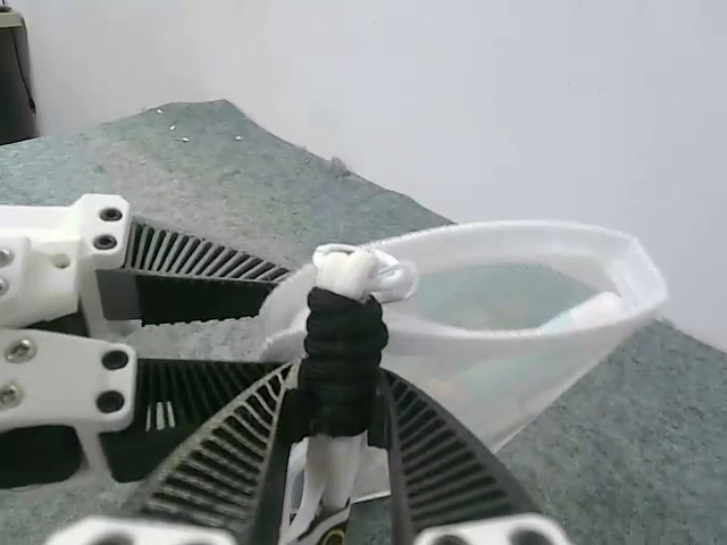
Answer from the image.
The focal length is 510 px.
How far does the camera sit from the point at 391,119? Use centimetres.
56.8
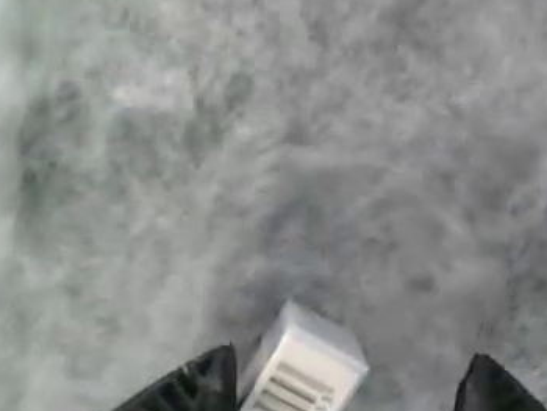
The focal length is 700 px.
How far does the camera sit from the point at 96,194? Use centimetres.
12.9
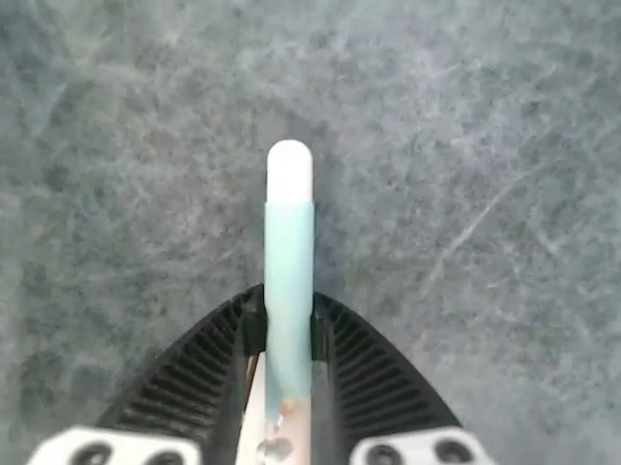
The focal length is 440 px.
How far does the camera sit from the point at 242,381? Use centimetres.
10.3
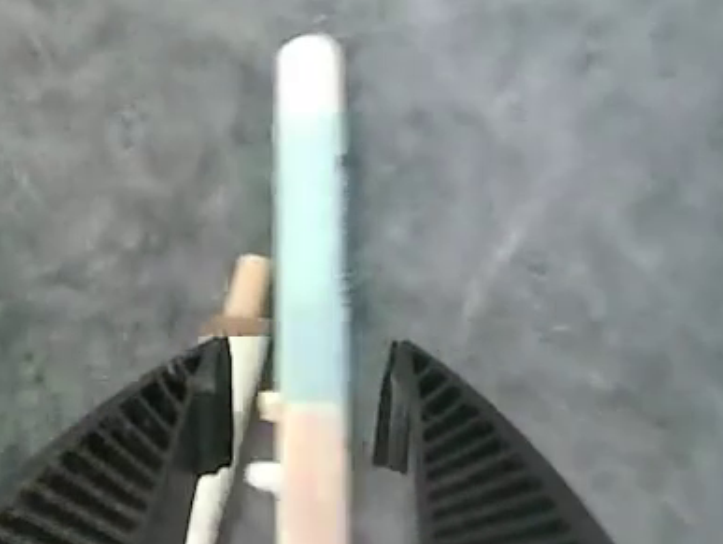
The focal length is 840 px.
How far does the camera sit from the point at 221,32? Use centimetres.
15.5
